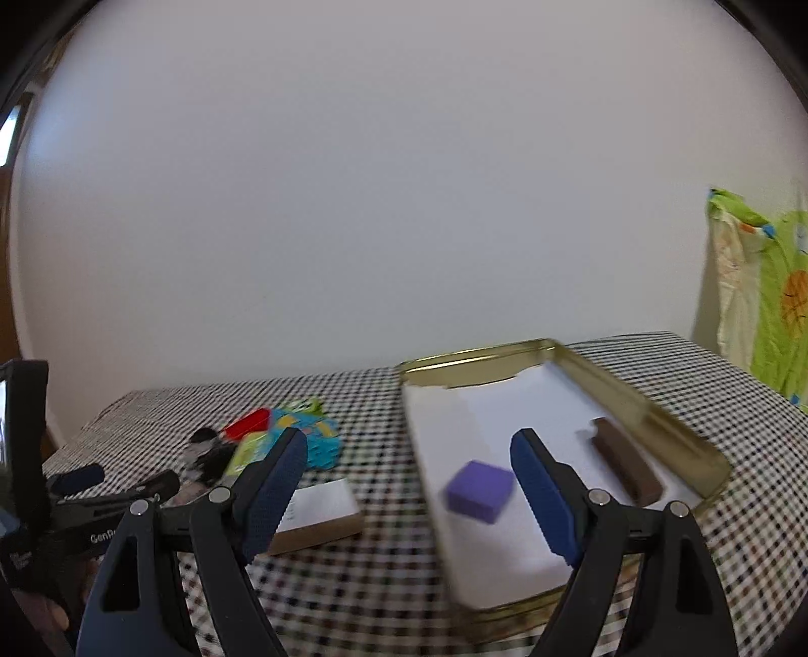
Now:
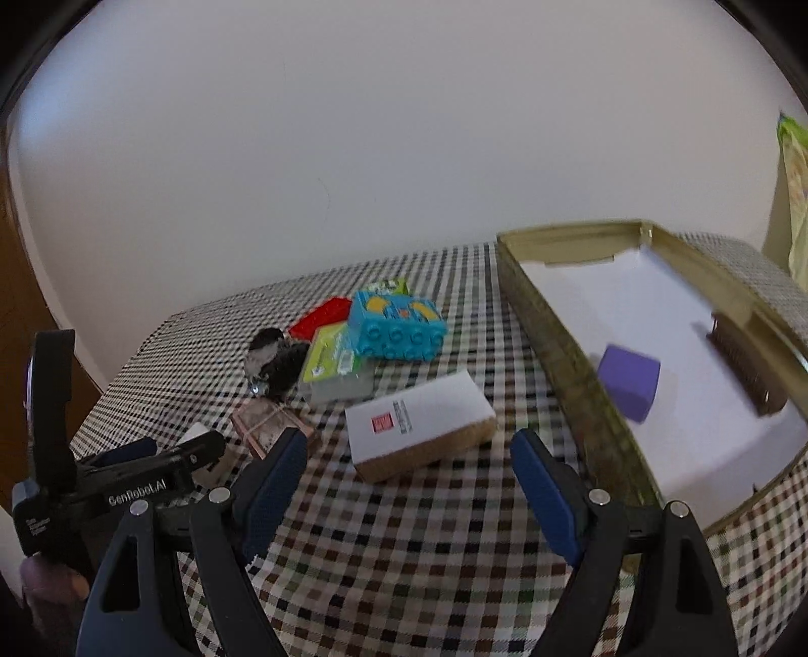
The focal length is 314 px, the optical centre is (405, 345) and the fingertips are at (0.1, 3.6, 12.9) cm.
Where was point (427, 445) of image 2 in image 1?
[308, 531]
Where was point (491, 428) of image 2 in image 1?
[360, 524]
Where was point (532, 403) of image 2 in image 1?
[401, 506]
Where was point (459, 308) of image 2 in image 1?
[364, 425]
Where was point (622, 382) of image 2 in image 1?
[474, 493]
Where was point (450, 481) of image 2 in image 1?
[325, 559]
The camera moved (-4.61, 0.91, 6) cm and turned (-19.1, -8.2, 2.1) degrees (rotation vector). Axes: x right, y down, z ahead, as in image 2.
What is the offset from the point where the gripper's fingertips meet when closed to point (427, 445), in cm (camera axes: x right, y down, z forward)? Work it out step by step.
Match in image 1: (308, 531)
Lens distortion: too large to triangulate
Depth by eye ≈ 15.9 cm
Right of the camera ≈ 1.2 cm
Down from the camera ≈ 5.3 cm
Offset = (right, down, depth) − fingertips = (1.2, 5.3, 15.9) − (0.1, 3.6, 12.9) = (1.1, 1.7, 3.0) cm
Between the fingers? no
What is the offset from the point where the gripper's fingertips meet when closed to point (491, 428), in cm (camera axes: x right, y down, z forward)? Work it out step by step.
Match in image 1: (360, 524)
Lens distortion: too large to triangulate
Depth by eye ≈ 16.5 cm
Right of the camera ≈ 4.7 cm
Down from the camera ≈ 4.6 cm
Offset = (right, down, depth) − fingertips = (4.7, 4.6, 16.5) − (0.1, 3.6, 12.9) = (4.6, 1.0, 3.6) cm
Between the fingers? no
